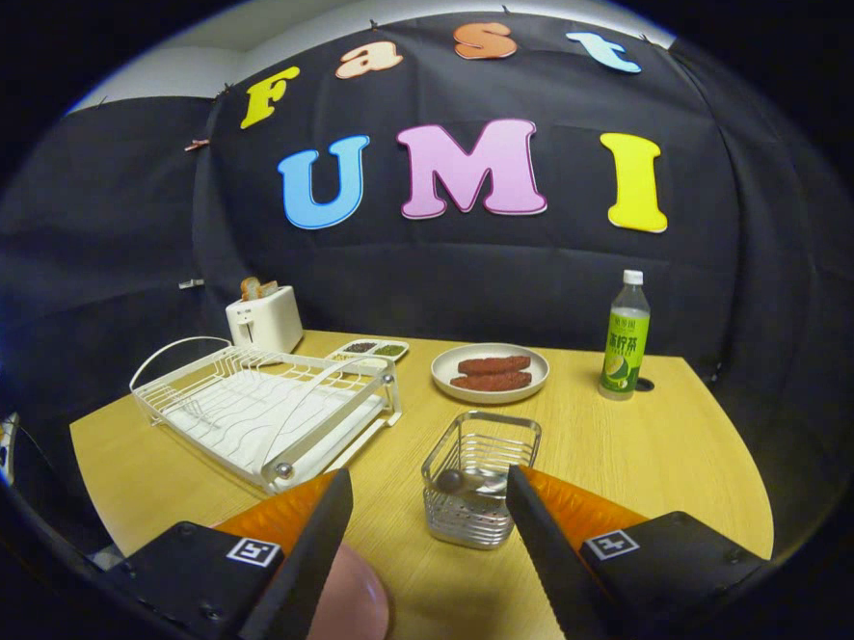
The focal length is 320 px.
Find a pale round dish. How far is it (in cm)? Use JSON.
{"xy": [488, 350], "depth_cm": 60.4}
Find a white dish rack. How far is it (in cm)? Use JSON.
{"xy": [270, 408], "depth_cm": 44.9}
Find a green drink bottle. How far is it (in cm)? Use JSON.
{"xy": [629, 306], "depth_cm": 37.4}
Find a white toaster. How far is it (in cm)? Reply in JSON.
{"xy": [265, 326], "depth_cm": 60.9}
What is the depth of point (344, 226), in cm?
75.1
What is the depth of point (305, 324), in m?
0.909
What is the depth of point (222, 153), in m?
0.756
